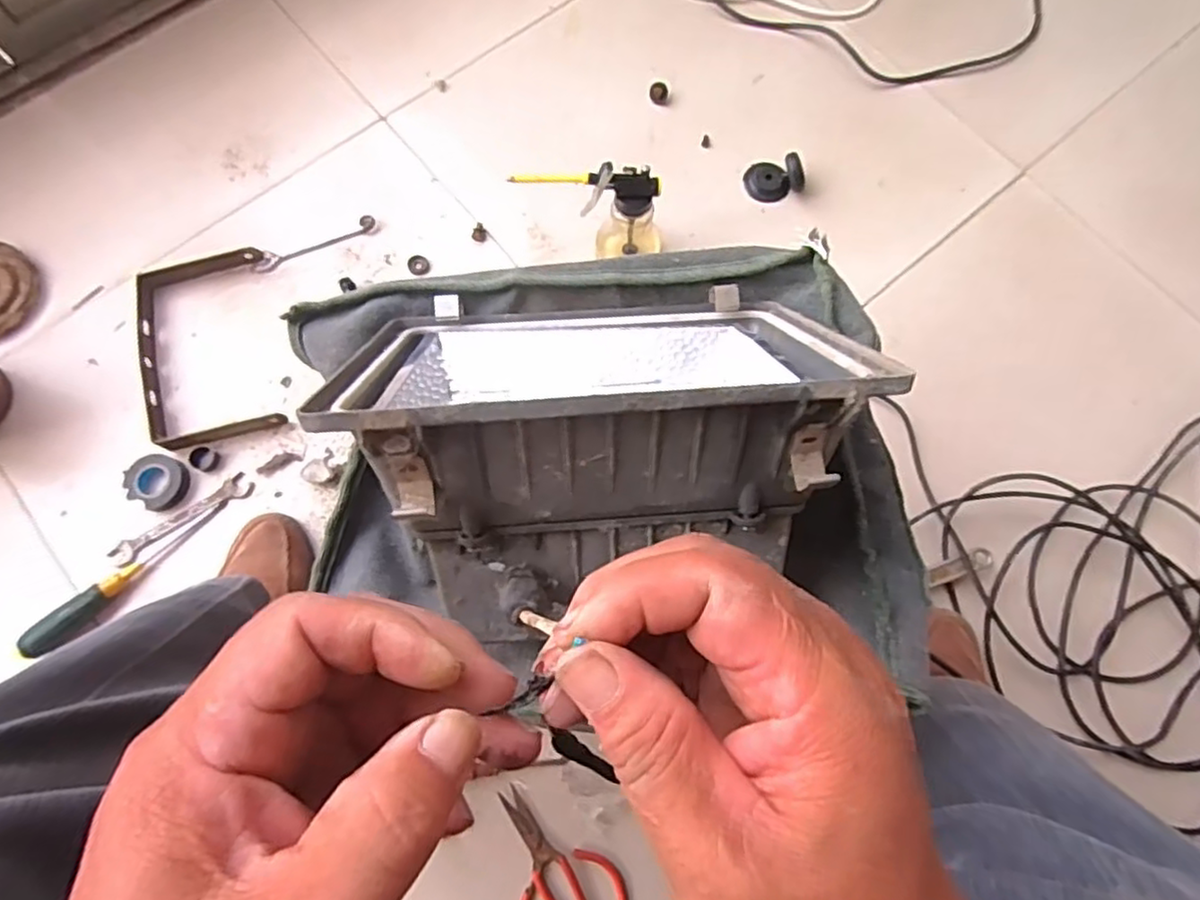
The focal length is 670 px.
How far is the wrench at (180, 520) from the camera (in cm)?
72.6
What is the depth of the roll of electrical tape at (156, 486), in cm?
73.1
